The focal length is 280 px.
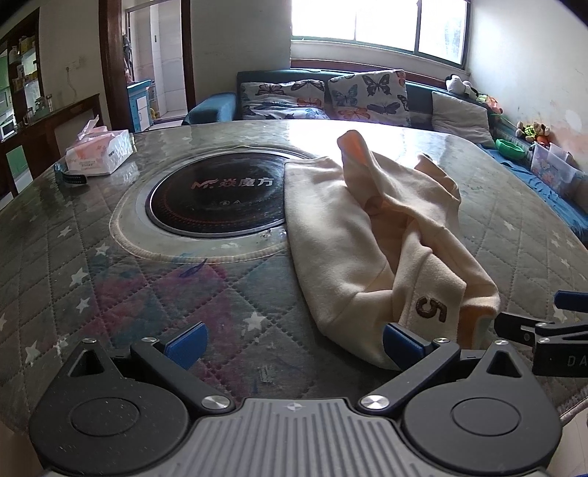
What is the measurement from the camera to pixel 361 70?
190.4cm

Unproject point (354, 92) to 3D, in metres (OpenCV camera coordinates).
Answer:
(0.430, -1.184, 1.640)

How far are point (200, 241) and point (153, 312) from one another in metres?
0.089

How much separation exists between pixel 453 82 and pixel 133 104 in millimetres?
3151

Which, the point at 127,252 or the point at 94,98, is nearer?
the point at 127,252

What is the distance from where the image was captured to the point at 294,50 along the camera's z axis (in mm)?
1995

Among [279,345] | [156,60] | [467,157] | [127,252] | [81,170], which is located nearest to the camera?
[279,345]

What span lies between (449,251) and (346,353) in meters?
0.107

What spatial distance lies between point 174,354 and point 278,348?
0.084m

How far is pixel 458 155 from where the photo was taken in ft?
1.591

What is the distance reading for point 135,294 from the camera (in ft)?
0.647

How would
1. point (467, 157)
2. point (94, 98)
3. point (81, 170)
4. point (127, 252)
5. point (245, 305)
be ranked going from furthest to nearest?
1. point (94, 98)
2. point (467, 157)
3. point (81, 170)
4. point (127, 252)
5. point (245, 305)

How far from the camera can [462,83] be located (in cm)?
162.7

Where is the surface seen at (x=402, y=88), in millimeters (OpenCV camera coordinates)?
(797, -1259, 1608)

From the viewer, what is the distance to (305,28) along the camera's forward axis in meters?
1.927

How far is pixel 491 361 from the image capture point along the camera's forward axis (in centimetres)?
6.7

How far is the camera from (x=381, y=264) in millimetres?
193

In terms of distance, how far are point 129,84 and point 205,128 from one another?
10.047ft

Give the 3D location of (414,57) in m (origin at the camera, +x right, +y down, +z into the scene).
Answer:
(1.209, -2.026, 1.980)

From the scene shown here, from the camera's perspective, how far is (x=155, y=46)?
263.7cm

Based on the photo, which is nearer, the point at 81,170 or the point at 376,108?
the point at 81,170

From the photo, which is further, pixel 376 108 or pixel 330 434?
pixel 376 108

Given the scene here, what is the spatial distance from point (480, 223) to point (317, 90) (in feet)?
5.823
